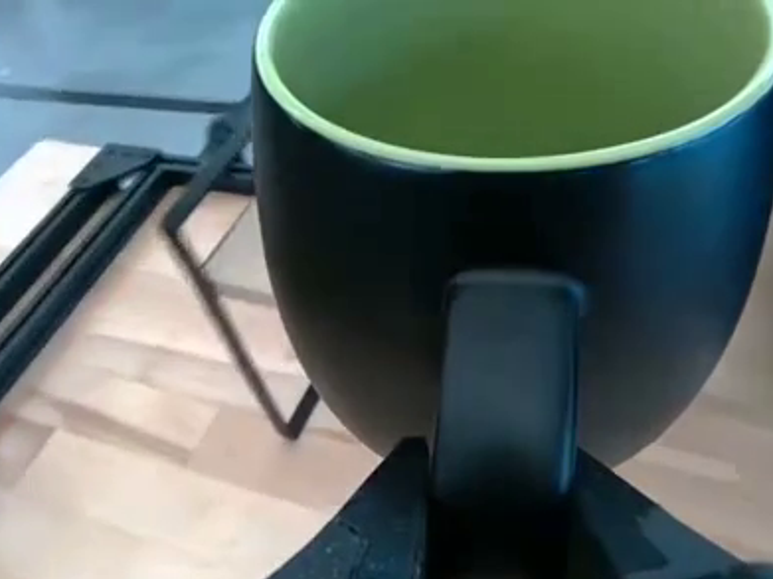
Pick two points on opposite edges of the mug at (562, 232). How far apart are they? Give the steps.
True span ≈ 8.8 cm
Edge pixels: (263, 232), (764, 232)
Apparent span = 764 - 263 = 501 px
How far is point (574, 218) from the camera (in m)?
0.089
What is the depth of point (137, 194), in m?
0.547
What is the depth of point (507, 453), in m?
0.082
